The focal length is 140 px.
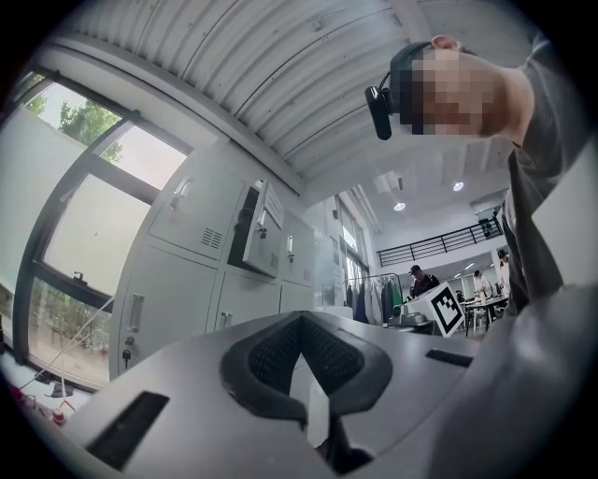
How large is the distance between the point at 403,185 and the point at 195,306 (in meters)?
5.456

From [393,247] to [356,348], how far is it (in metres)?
6.631

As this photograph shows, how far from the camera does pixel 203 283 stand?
41.4 centimetres

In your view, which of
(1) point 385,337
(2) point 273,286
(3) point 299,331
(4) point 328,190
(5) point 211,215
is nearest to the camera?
(1) point 385,337

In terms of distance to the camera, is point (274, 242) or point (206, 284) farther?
point (274, 242)

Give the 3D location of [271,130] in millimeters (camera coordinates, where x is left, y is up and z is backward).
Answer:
(284, 1195, -1290)

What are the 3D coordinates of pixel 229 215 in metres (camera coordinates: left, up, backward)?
(0.289, 0.107, -0.559)

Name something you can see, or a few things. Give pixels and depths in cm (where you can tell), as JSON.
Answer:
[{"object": "clothes rack", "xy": [373, 302], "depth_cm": 190.3}, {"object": "person", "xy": [420, 281]}]

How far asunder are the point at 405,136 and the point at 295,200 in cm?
152.2

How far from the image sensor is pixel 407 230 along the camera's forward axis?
505.0 cm

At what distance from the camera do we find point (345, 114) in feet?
3.552

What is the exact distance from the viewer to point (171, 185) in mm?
387

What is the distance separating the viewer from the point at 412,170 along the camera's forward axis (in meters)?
3.261

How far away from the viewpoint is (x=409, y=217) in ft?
15.942

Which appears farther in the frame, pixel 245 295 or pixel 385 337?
pixel 245 295

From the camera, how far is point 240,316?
18.86 inches

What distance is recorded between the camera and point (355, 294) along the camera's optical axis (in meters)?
2.240

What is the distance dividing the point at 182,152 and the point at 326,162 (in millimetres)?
1653
